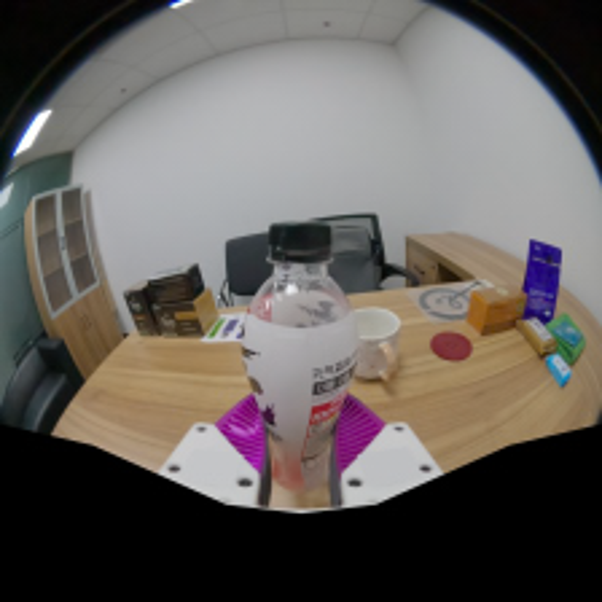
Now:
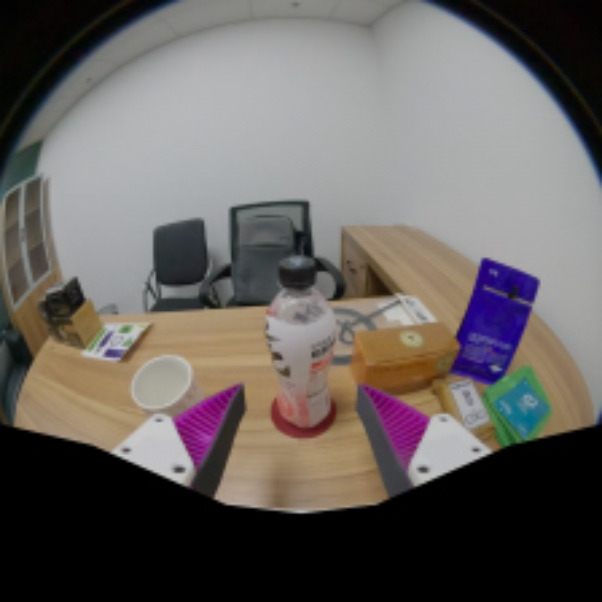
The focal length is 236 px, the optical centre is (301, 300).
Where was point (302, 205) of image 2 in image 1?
[370, 218]
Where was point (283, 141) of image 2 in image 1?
[342, 160]
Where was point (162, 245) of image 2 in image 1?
[234, 257]
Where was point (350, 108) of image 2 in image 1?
[395, 128]
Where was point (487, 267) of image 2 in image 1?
[533, 245]
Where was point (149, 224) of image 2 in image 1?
[215, 238]
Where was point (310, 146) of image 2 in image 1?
[366, 164]
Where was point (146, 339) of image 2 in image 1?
hidden
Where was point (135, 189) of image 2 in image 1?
[199, 204]
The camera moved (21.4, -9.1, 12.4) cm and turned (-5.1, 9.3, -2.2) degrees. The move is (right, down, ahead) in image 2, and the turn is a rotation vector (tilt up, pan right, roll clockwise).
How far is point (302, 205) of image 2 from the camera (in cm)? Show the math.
In image 1: (370, 218)
Lens distortion: too large to triangulate
Depth by eye ~ 114.3 cm
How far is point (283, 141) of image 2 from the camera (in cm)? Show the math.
In image 1: (342, 160)
Lens distortion: too large to triangulate
Depth by eye ~ 122.7 cm
